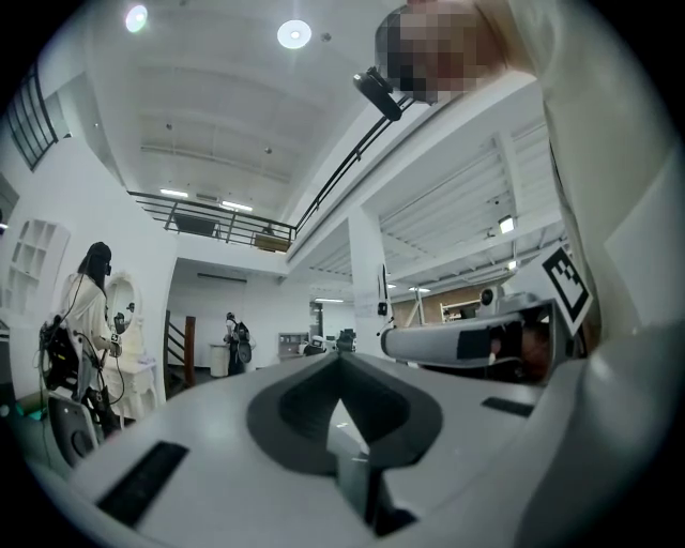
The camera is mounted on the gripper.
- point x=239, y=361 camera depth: 281.8 centimeters.
